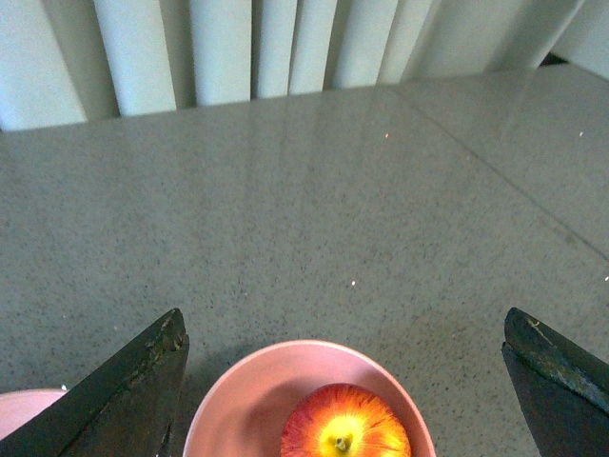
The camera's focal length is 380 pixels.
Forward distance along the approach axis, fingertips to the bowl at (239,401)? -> 7.0 cm
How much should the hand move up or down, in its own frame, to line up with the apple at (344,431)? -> Down 11.0 cm
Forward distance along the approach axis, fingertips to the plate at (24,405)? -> 6.1 cm
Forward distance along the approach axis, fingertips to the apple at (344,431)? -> 3.7 cm
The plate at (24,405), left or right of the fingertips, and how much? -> Left 16.9 cm
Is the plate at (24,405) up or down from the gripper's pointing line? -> Down
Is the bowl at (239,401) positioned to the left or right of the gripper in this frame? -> Left
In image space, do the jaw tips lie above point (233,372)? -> Yes
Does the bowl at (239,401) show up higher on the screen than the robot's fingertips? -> No
